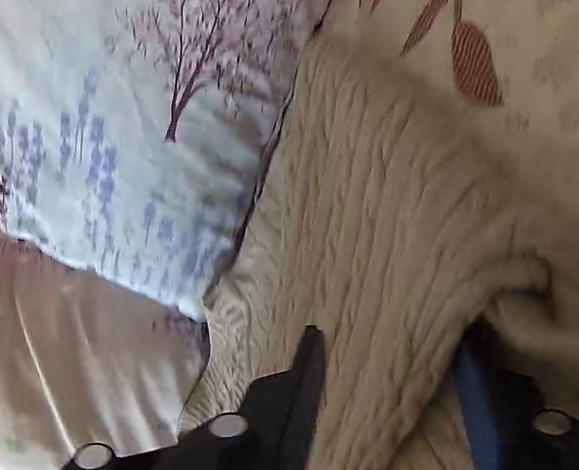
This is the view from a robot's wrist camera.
Say which is nearer to the lens: the spot at (187, 332) or the spot at (264, 420). Format: JSON
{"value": "spot at (264, 420)"}

If I'm looking through this camera, how far away is the spot at (159, 305), in mm? Format: JSON
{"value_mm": 348}

Give me the depth of the spot at (25, 326). Measure in mm. Format: JSON
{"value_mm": 329}

